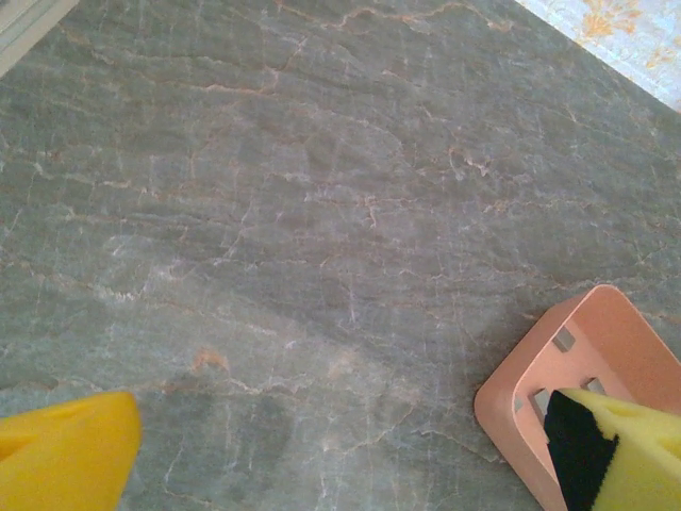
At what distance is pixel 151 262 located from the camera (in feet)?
0.75

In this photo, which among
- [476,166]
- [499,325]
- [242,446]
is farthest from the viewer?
[476,166]

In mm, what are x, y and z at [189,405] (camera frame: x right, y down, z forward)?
(-74, 76, 213)

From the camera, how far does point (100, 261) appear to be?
0.721ft

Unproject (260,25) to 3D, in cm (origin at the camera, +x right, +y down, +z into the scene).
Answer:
(-5.5, -16.8, 30.2)

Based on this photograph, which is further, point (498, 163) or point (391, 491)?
point (498, 163)

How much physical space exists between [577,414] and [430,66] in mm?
328

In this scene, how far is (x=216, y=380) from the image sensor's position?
221 mm

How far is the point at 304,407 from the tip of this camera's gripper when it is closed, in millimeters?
147

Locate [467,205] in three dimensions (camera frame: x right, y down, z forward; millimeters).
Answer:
(99, -38, 314)

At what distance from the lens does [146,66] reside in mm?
262

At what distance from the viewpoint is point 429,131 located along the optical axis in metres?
0.32

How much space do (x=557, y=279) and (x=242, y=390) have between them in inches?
9.75

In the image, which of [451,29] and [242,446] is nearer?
[242,446]

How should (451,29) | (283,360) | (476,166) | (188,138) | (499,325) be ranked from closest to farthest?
(283,360) < (188,138) < (499,325) < (476,166) < (451,29)

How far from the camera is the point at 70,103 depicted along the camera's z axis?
240mm

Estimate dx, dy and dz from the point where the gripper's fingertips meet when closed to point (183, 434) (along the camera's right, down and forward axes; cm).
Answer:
(-7.7, 5.4, 11.4)

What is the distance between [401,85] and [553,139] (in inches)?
5.96

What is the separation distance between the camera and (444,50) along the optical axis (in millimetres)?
359

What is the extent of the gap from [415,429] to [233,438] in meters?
0.11

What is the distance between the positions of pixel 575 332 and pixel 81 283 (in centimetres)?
32.4

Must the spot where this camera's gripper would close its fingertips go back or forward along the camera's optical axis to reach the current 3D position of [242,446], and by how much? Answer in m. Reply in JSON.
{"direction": "forward", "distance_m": 0.121}

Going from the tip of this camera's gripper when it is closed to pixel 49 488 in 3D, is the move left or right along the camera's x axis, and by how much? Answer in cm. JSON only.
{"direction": "left", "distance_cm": 4.9}

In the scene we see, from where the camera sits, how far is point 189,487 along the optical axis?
0.20 metres

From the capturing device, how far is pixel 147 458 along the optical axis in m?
0.20

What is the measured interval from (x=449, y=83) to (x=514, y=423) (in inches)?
10.45
